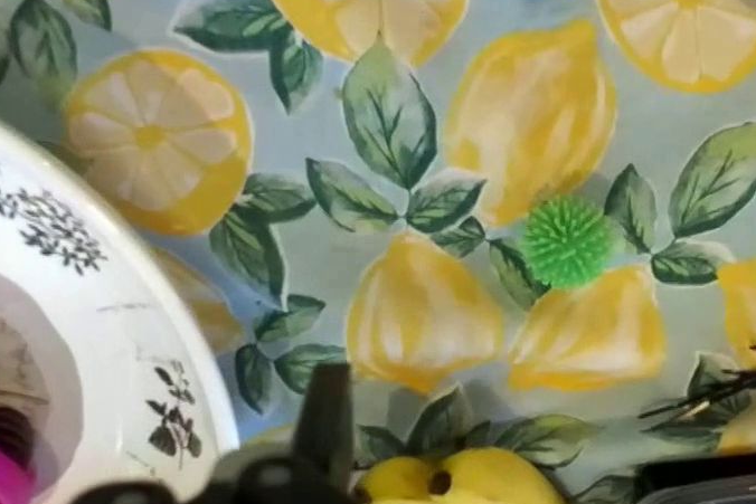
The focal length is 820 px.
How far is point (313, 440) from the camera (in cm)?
12.7
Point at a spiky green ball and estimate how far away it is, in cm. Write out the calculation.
Location: (565, 234)
Opposite edges: (546, 201), (587, 283)
Size in pixels = √((587 - 546)² + (283 - 201)²) = 92 px
Real size ≈ 4.1 cm
Depth = focal length · real size / size in pixels = 820 · 4.1 / 92 = 36.5 cm
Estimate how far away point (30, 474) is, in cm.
40.0
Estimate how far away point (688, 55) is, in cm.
32.0
